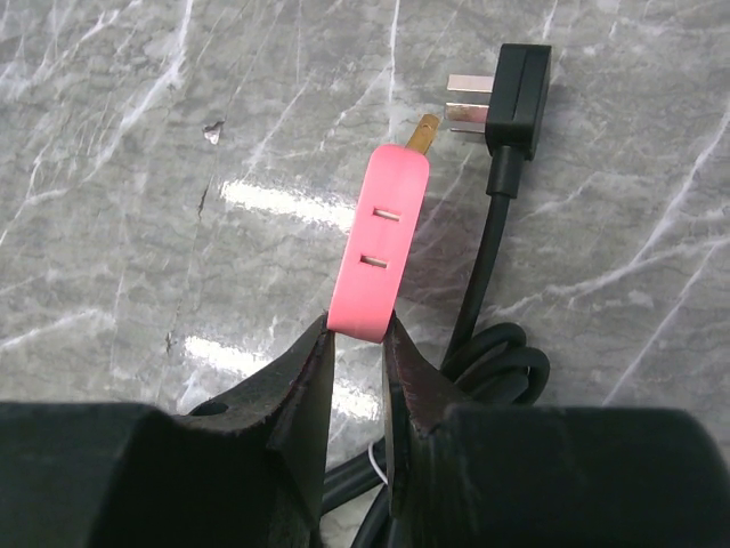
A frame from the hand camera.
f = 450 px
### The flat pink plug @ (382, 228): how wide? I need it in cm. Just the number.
1.6

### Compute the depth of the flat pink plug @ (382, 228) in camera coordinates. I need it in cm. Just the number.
11.8

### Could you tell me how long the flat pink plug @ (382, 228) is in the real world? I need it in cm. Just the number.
5.3

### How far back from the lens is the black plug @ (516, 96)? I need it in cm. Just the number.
15.5

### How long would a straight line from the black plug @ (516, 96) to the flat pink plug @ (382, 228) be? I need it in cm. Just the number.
7.8

